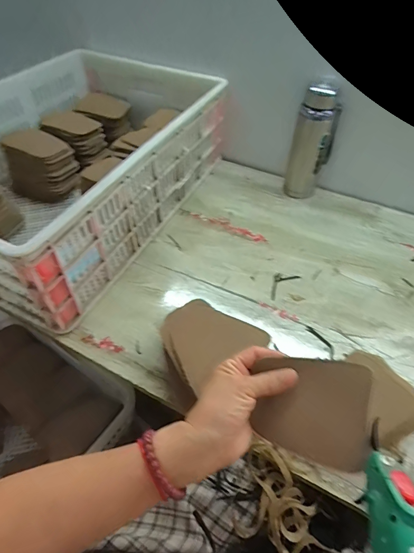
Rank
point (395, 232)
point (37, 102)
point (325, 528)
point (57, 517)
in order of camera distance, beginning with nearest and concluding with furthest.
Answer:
point (57, 517) < point (325, 528) < point (395, 232) < point (37, 102)

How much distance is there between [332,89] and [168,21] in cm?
128.9

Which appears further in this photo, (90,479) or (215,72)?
(215,72)

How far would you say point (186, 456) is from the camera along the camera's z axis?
0.287 metres

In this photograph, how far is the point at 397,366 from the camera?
50.6 cm

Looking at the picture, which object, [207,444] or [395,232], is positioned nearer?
[207,444]

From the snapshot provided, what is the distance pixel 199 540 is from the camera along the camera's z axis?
0.365 meters

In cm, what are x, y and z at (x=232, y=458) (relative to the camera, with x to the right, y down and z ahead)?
(2.3, 16.4, 30.6)

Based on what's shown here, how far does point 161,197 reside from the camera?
2.197 feet

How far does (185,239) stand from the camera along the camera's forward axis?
2.233 ft

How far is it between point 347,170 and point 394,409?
0.569 metres

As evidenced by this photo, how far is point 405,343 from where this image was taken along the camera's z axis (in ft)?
1.750

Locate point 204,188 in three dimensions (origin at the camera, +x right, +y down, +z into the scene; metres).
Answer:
(-0.007, -0.211, 0.809)

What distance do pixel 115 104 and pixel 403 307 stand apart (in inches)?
37.17

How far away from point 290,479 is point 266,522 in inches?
2.14

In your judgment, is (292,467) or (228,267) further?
(228,267)

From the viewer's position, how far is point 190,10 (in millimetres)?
1512

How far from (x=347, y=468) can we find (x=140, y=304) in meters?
0.395

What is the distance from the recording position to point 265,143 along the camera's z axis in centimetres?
216.0

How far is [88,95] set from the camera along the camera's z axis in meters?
0.942

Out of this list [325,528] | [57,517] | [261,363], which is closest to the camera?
[57,517]

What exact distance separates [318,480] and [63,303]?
1.359 feet

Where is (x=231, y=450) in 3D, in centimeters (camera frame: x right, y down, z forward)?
(2.2, 15.5, 30.2)
